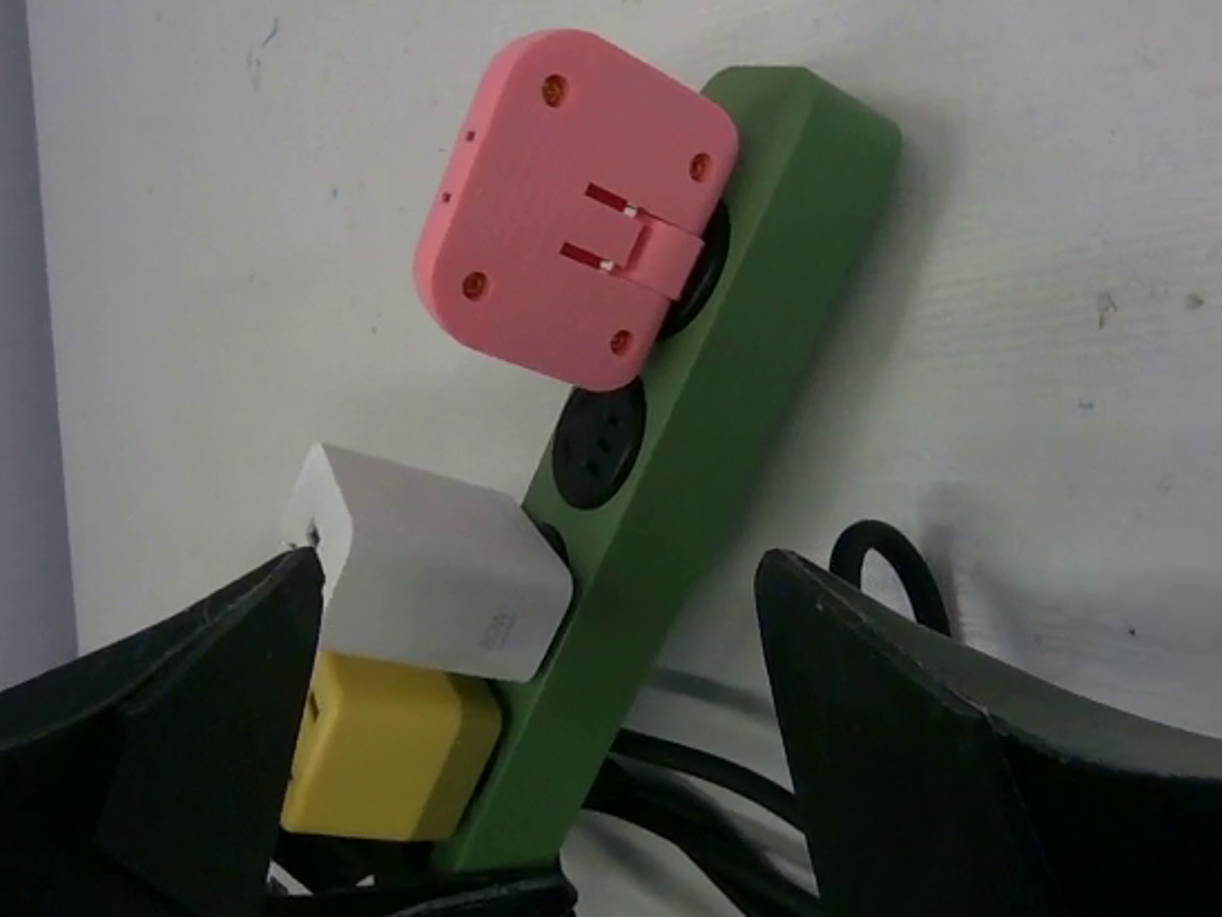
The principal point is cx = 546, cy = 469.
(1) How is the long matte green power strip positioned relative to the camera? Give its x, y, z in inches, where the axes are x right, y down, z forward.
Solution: [2.2, -2.4, 7.3]
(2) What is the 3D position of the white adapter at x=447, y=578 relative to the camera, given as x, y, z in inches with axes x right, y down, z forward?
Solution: [-0.8, 0.9, 7.5]
